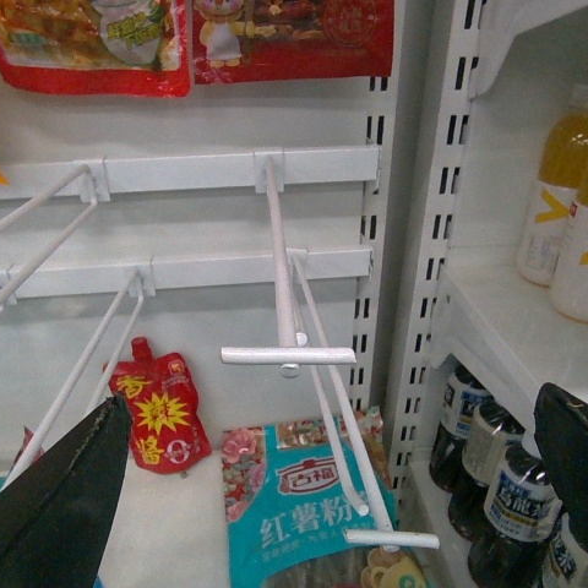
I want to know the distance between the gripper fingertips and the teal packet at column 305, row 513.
I estimate 43.9 cm.
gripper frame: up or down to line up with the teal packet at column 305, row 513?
Shift down.
